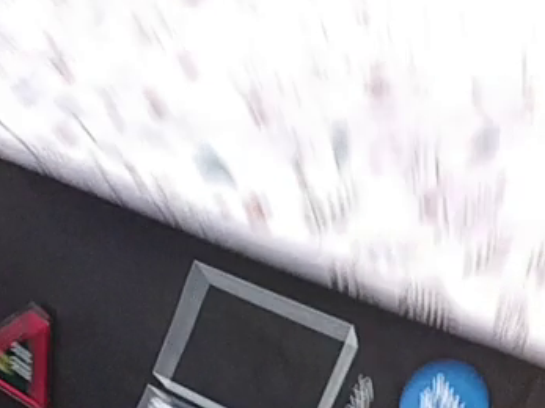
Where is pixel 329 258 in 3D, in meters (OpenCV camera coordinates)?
(0.037, 0.035, 0.345)

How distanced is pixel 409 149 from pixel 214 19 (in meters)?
0.22

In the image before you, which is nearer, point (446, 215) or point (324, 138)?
point (446, 215)

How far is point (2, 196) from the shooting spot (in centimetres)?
39.5

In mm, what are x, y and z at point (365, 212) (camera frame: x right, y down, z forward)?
(63, 6, 359)

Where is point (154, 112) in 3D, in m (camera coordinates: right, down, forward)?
(-0.097, -0.076, 0.431)

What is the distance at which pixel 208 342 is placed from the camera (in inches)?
12.51

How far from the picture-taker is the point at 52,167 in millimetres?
419

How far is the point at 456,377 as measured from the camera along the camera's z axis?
0.28 m

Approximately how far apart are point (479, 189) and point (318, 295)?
0.14 metres

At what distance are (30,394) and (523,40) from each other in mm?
456

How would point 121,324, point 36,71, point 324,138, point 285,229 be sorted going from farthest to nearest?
point 36,71
point 324,138
point 285,229
point 121,324

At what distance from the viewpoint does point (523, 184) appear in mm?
354

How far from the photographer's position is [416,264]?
33.6cm

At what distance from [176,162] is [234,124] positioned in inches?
2.11

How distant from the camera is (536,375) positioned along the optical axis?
0.28 m

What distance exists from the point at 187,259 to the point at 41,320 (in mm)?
114

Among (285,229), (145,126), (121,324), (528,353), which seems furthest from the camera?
(145,126)

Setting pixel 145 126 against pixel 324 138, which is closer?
pixel 324 138

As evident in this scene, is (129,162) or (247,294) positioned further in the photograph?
(129,162)

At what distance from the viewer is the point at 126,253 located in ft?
1.16

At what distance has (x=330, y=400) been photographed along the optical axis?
0.29 meters

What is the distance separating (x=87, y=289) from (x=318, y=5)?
31.8 cm
